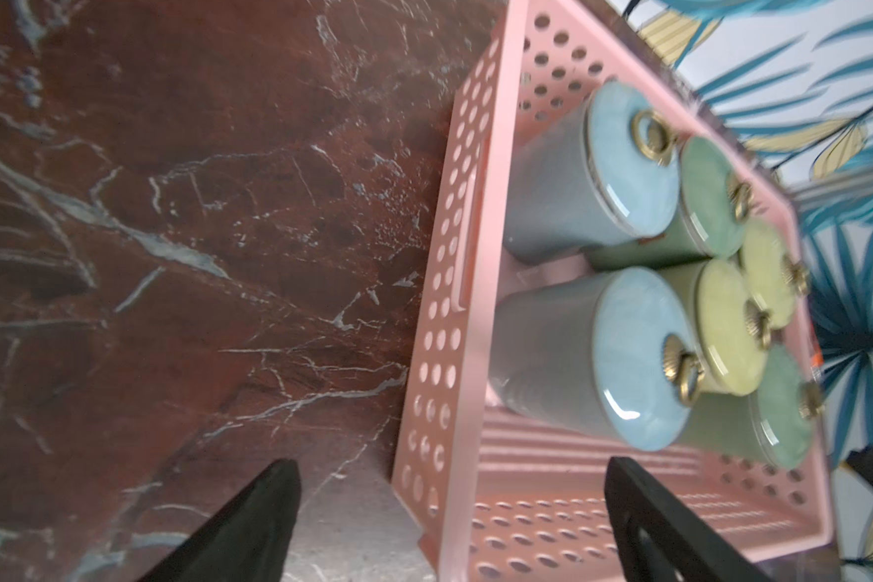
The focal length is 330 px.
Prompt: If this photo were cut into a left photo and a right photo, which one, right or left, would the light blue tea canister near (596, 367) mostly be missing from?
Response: Left

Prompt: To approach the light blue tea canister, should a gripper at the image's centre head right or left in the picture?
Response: Right

